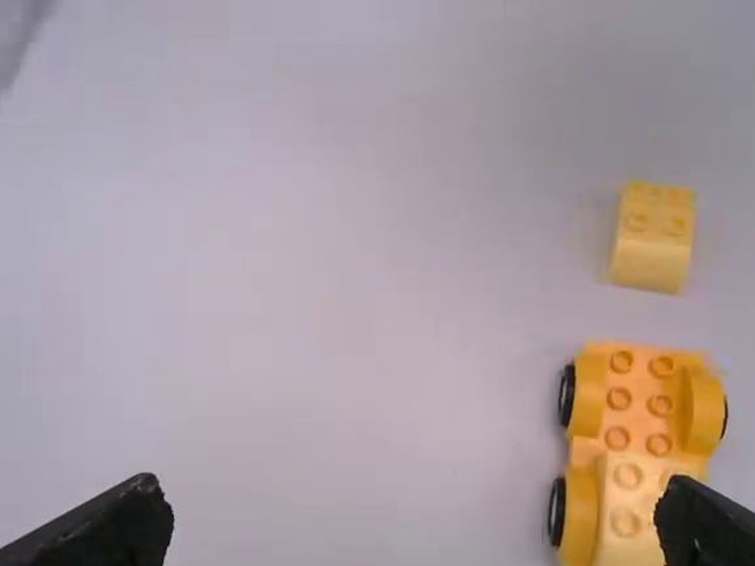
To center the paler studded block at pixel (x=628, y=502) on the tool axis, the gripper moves 8 centimetres to the right and 6 centimetres down.
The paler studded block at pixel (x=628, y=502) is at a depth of 18 centimetres.
